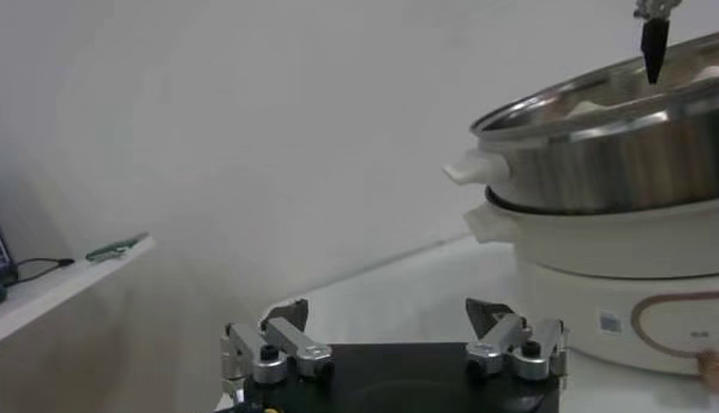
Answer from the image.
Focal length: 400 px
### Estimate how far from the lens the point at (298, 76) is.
0.669 metres

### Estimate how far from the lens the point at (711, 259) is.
0.249 metres

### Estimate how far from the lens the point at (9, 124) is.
0.692 metres

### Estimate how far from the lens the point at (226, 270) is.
0.744 metres

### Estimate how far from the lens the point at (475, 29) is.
0.647 metres

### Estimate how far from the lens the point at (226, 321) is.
0.767 metres

